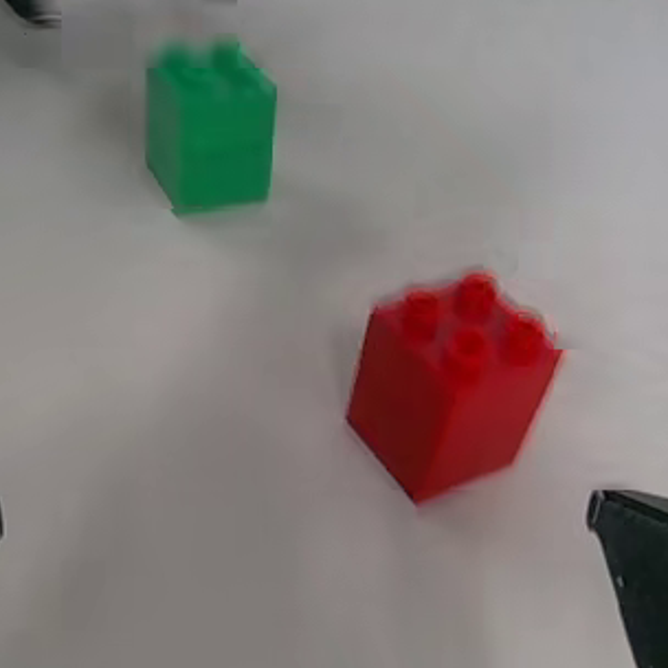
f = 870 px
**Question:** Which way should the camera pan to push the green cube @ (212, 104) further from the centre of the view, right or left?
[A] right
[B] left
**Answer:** [A]

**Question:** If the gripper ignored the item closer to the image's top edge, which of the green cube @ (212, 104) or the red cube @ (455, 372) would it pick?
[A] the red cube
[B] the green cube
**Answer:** [A]

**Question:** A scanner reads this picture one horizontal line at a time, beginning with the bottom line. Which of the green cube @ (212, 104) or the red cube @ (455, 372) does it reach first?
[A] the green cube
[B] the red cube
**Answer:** [B]

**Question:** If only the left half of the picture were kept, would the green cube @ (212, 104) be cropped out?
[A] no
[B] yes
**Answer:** [A]

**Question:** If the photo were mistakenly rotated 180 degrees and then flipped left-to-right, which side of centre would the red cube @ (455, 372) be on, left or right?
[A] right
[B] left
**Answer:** [A]

